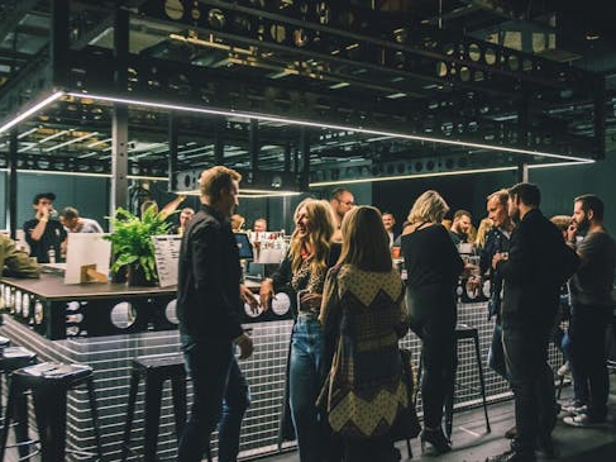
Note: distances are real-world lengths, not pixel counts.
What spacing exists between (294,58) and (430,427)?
12.5 ft

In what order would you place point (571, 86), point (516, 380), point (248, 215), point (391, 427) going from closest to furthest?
point (391, 427) < point (516, 380) < point (571, 86) < point (248, 215)

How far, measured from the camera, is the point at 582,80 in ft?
20.2

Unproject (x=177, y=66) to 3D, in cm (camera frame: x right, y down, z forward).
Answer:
(-95, -120, 430)

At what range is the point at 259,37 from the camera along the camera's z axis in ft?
13.9

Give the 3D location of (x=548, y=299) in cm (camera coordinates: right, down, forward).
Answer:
(144, 41, 360)

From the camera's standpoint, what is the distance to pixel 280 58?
19.8ft

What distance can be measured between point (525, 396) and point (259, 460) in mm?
1679

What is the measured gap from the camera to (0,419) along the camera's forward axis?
3811mm

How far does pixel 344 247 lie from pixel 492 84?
3.96 metres

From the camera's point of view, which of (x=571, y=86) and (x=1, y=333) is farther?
(x=571, y=86)

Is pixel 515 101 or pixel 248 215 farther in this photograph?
pixel 248 215

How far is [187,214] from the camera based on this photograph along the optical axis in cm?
742

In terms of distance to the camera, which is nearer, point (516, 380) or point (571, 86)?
point (516, 380)

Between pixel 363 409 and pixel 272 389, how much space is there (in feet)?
4.58

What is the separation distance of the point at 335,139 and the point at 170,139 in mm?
2915

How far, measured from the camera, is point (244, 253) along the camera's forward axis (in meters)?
4.08

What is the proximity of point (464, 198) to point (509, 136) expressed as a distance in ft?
30.7

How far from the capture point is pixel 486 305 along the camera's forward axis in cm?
526

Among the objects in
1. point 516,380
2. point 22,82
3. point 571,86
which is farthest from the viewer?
point 571,86

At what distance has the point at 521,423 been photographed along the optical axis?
3.61 meters

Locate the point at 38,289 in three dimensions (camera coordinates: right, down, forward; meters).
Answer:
(-1.62, 0.35, 3.53)

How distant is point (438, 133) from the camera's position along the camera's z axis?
570 cm
